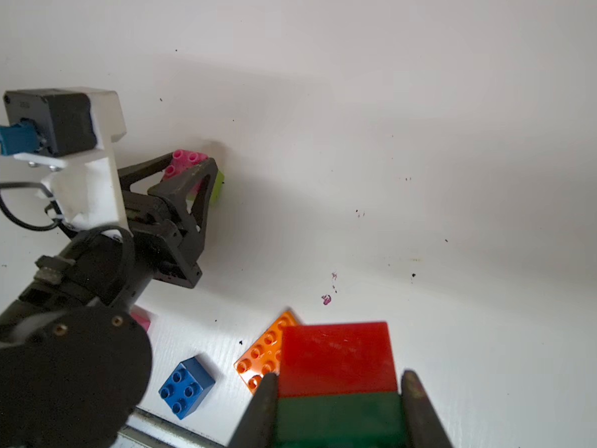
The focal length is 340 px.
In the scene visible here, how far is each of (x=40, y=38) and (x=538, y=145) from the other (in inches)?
23.31

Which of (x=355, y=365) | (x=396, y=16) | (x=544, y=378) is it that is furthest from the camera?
(x=396, y=16)

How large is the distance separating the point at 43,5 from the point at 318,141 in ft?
1.387

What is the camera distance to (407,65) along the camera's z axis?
31.9 cm

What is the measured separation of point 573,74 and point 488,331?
0.229 meters

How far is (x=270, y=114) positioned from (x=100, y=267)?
7.91 inches

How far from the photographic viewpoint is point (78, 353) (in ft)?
0.591

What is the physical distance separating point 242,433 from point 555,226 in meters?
0.298

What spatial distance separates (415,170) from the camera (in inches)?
11.91

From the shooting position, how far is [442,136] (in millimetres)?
300

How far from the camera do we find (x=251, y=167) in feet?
1.145

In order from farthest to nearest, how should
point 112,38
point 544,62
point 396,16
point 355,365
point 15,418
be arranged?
1. point 112,38
2. point 396,16
3. point 544,62
4. point 15,418
5. point 355,365

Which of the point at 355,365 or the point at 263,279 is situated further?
the point at 263,279

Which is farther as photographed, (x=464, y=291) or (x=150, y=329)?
(x=150, y=329)

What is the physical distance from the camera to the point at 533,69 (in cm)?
28.5

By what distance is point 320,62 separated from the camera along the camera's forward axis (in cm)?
34.5

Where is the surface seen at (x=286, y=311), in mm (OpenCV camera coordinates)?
(-8, 74, 318)

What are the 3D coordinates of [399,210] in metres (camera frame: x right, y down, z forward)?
(0.094, -0.012, 0.302)

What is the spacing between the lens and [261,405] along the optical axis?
0.084 m

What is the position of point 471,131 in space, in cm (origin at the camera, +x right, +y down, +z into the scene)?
(16.2, -8.0, 29.3)

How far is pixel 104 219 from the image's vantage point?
239 millimetres

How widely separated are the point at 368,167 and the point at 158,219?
0.184 metres

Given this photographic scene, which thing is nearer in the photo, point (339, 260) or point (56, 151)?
point (56, 151)
